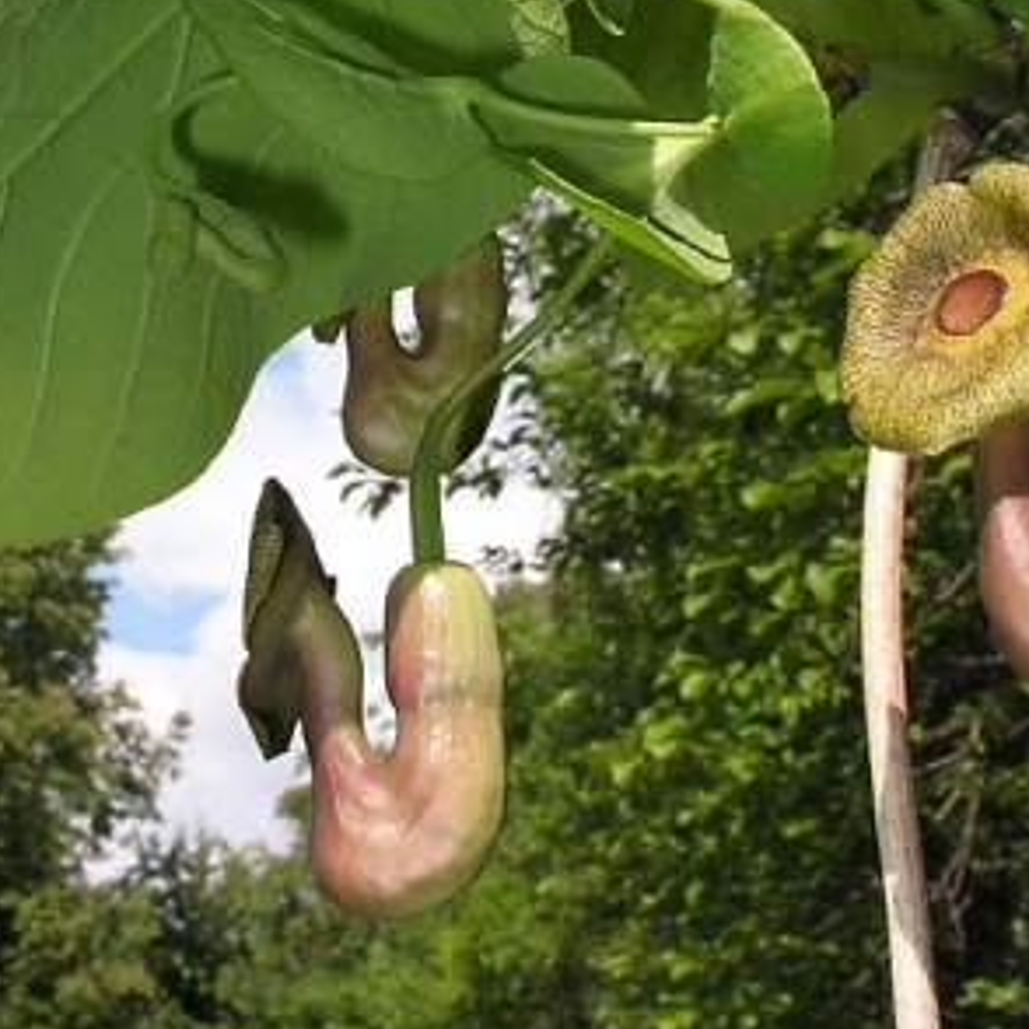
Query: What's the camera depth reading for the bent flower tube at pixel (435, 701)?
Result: About 13.4 inches.
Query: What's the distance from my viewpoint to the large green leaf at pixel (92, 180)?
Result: About 14.4 inches.
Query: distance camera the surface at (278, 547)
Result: About 14.0 inches.
